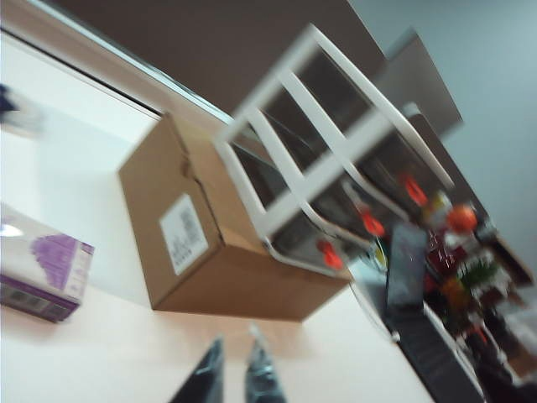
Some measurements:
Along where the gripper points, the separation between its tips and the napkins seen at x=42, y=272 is 11 cm.
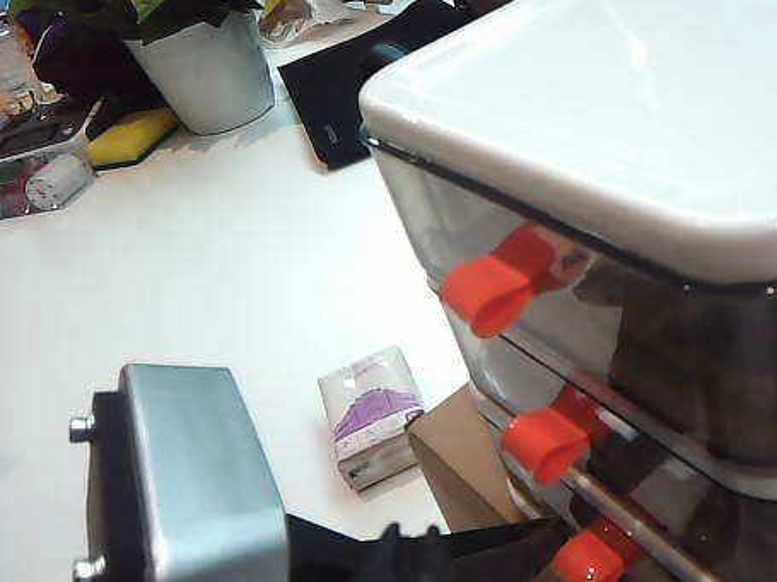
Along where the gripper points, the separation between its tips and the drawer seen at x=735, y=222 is 4 cm.
